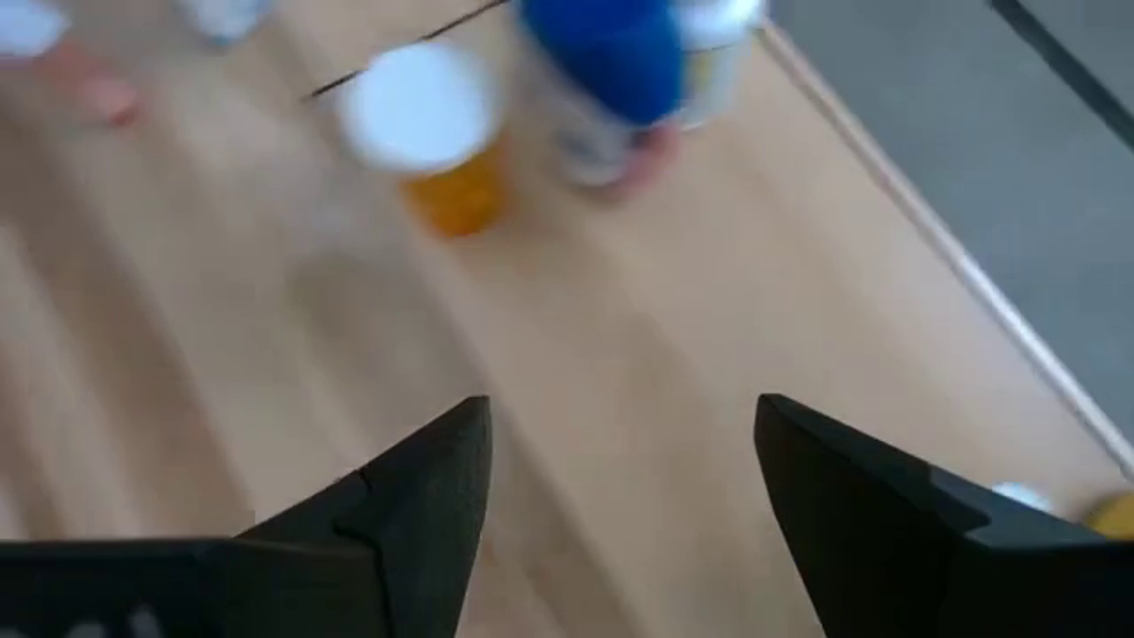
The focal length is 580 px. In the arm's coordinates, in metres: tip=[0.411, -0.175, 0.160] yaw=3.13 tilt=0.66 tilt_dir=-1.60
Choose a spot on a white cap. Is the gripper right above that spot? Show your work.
White cap: at (419, 100)
Where the gripper would land: (600, 458)
Error right in the image ≈ -0.060 m
Error up in the image ≈ 0.104 m
Image right, in the arm's axes = (cos(yaw), sin(yaw)) = (cos(3.13), sin(3.13)) = (-1.000, 0.012)
Image up, in the arm's axes = (-sin(yaw), cos(yaw)) = (-0.012, -1.000)
Move = error right * image right + error up * image up = -0.060 * (-1.000, 0.012) + 0.104 * (-0.012, -1.000) = (0.059, -0.105) m
Target = tip + move = (0.411, -0.175) + (0.059, -0.105) = (0.470, -0.280) m
Distance to move = sqrt(0.059^2 + (-0.105)^2) = 0.120 m
Lined up (within 0.02 m)? 0.120 >= 0.02, so no
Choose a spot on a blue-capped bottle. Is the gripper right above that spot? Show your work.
Blue-capped bottle: at (605, 43)
Where the gripper would land: (600, 458)
Error right in the image ≈ -0.002 m
Error up in the image ≈ 0.111 m
Image right, in the arm's axes = (cos(yaw), sin(yaw)) = (cos(3.13), sin(3.13)) = (-1.000, 0.012)
Image up, in the arm's axes = (-sin(yaw), cos(yaw)) = (-0.012, -1.000)
Move = error right * image right + error up * image up = -0.002 * (-1.000, 0.012) + 0.111 * (-0.012, -1.000) = (0.001, -0.111) m
Target = tip + move = (0.411, -0.175) + (0.001, -0.111) = (0.412, -0.286) m
Distance to move = sqrt(0.001^2 + (-0.111)^2) = 0.111 m
Lined up (within 0.02 m)? 0.111 >= 0.02, so no
